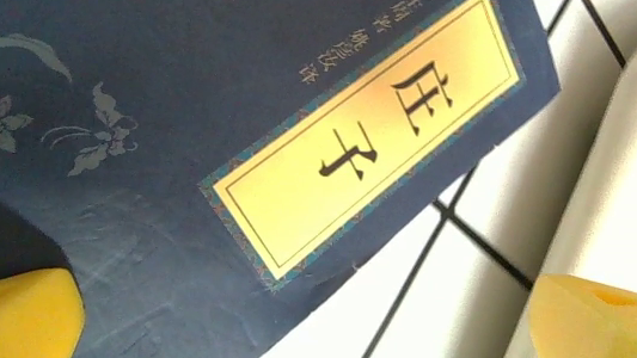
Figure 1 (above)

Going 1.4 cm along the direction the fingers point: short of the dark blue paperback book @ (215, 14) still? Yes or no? yes
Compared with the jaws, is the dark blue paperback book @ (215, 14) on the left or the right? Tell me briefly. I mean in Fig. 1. Left.
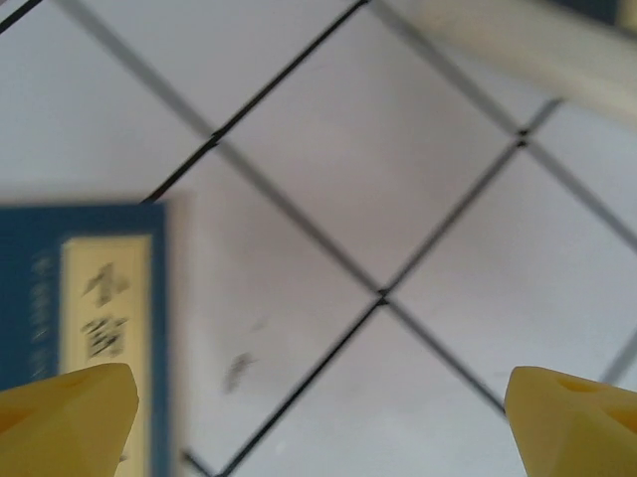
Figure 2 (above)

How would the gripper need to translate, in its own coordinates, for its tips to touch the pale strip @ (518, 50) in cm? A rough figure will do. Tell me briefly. The move is 9 cm to the right, 7 cm up and 13 cm forward.
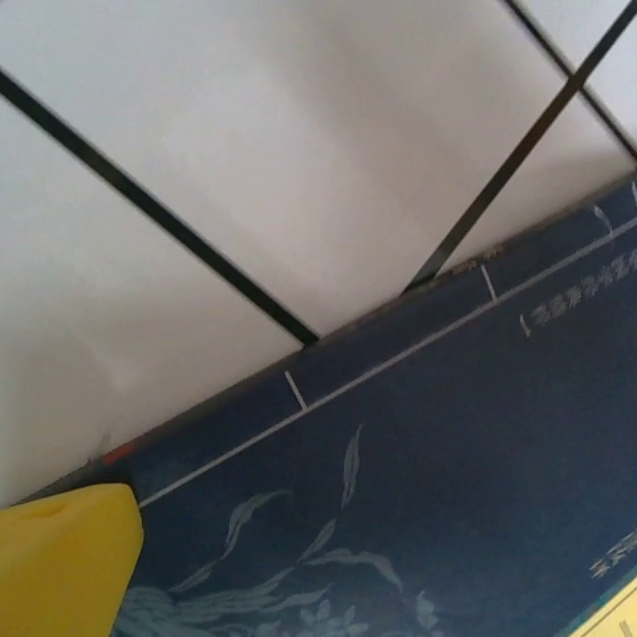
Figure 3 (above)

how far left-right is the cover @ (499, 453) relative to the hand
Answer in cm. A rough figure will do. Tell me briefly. Should be 2 cm to the right.
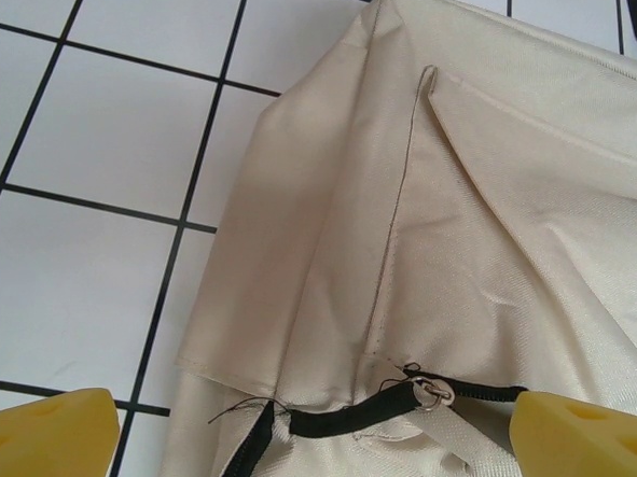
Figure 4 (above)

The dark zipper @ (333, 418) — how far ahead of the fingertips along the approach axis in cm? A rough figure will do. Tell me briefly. About 4 cm along the axis.
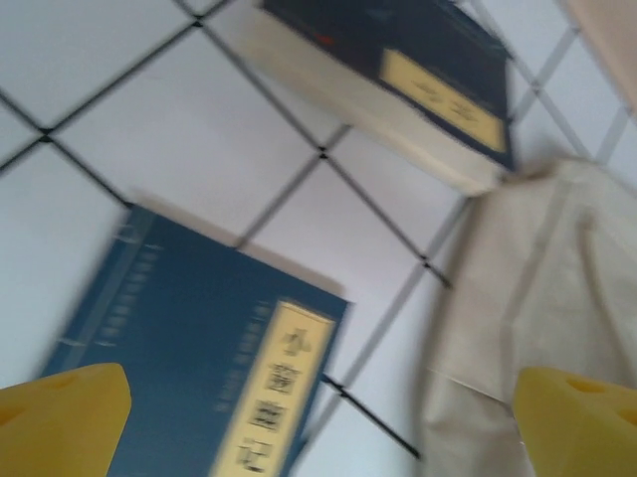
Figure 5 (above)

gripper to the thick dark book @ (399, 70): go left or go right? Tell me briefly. From what I can see, right.
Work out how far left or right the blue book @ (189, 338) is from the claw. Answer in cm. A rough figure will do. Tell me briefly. Around 6 cm to the left.
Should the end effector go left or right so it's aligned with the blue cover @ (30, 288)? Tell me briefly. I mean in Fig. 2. My answer: left.
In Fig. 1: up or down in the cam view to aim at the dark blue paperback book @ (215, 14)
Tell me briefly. Up, in the camera frame.
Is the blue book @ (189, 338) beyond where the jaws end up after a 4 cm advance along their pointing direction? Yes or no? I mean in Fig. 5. yes
